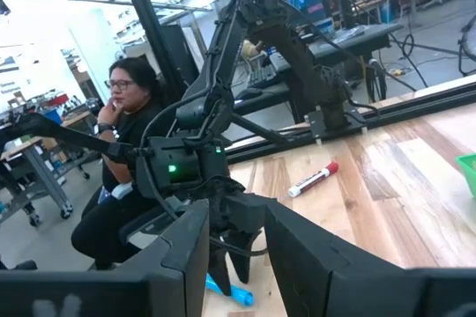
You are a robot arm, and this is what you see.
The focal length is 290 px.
Q1. Estimate how much forward motion is left before the fingertips draw even with the green bin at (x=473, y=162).
A1. Approximately 10.4 inches.

Q2. How far is the green bin laterally from where the fingertips are?
A2. 13.7 inches right.

